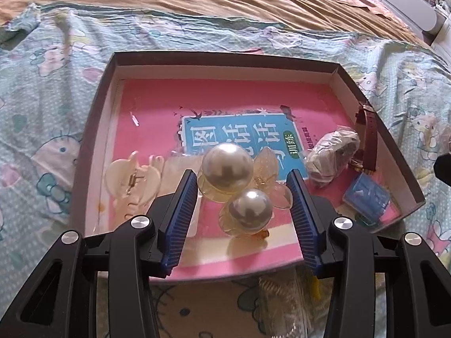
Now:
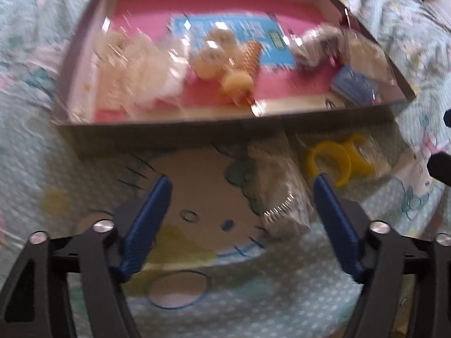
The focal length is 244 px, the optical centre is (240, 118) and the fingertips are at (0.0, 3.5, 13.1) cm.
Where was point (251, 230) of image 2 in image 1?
out of view
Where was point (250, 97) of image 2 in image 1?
[262, 228]
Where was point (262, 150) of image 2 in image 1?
[271, 283]
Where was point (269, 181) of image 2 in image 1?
[276, 312]
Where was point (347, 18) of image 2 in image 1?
[364, 115]
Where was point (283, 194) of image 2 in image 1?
[288, 325]
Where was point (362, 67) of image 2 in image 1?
[376, 174]
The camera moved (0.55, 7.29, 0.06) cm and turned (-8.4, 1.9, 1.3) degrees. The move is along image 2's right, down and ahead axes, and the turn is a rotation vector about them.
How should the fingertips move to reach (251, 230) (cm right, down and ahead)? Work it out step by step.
Same point in image 1: out of view, so can't triangulate
Depth by eye ≈ 13.6 cm
Right of the camera ≈ 0.6 cm
Down from the camera ≈ 6.8 cm
Offset = (right, down, depth) - fingertips = (0.6, 6.8, 13.6) - (0.0, 3.5, 13.1) = (0.6, 3.3, 0.5) cm
Would closing now pinch that exact spot? no
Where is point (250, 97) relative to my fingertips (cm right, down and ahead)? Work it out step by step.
Same point in image 1: (262, 228)
Lens distortion: too large to triangulate
Depth by eye ≈ 18.3 cm
Right of the camera = (x - centre x) * depth / focal length = (250 - 240) * 18.3 / 244 = 0.8 cm
Down from the camera = (y - centre y) * depth / focal length = (97 - 118) * 18.3 / 244 = -1.6 cm
Offset = (right, down, depth) - fingertips = (0.8, -1.6, 18.3) - (0.0, 3.5, 13.1) = (0.8, -5.1, 5.2) cm
Would closing now pinch that exact spot? no
